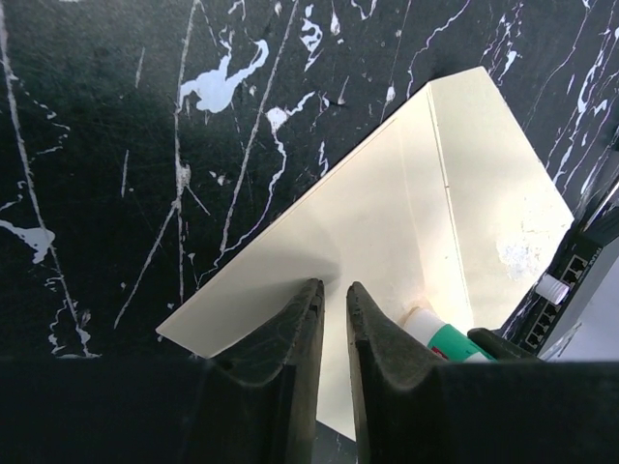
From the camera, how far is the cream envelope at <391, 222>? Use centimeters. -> 15.6
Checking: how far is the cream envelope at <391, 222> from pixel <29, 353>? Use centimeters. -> 11.5
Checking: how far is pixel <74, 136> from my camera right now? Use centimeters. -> 8.0
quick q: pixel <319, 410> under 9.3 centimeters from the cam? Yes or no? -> No
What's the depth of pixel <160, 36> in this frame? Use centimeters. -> 7.9
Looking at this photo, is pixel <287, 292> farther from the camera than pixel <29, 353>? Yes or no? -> Yes
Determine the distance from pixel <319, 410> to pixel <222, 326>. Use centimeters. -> 9.9
